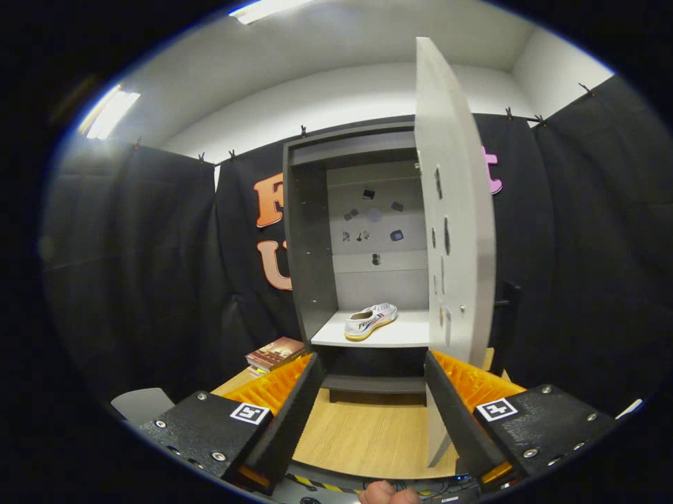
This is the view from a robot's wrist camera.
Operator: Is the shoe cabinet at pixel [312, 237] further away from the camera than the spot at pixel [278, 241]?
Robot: nope
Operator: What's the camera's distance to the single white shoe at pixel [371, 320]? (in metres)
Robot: 0.618m
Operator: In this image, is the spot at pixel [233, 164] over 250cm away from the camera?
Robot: nope
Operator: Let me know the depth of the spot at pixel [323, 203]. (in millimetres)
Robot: 815mm
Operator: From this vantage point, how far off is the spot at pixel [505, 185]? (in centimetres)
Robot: 81.0cm
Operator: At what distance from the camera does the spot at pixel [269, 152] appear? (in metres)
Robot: 1.241m
